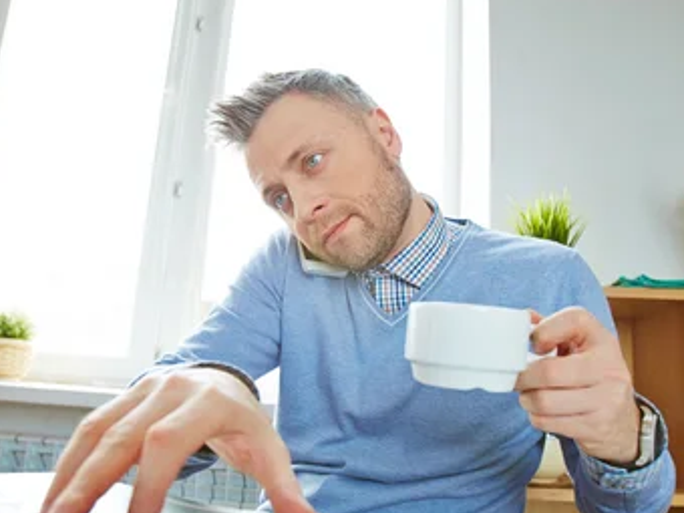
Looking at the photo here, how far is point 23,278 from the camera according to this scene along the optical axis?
199cm

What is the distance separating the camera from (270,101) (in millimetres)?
1084

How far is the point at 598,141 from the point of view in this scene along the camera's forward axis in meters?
1.72

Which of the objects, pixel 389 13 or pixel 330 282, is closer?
pixel 330 282

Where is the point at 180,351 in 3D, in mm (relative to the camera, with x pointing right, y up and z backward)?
(-246, -145, -903)

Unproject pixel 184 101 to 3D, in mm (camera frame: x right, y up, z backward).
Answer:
(-549, 528, -2136)

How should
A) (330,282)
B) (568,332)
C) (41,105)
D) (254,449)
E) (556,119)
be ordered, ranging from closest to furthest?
(254,449) < (568,332) < (330,282) < (556,119) < (41,105)

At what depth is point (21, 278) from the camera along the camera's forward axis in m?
1.99

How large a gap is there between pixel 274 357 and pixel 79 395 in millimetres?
804

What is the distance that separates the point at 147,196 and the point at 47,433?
2.71 feet

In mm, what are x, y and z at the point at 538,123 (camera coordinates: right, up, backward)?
(538, 360, -1733)

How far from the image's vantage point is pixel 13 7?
2272 mm

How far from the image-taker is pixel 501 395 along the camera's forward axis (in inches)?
31.7

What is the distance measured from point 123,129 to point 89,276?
529 mm

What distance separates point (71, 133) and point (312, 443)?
1.72m

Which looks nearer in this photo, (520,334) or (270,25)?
(520,334)

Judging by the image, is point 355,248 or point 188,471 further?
point 355,248

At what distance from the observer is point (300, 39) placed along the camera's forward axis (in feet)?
7.19

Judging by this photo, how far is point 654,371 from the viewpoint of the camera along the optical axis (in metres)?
1.41

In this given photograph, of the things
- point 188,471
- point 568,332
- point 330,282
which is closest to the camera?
point 568,332

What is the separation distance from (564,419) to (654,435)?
0.45 ft

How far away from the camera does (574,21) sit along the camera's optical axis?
182 centimetres

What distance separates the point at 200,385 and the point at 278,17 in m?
1.99
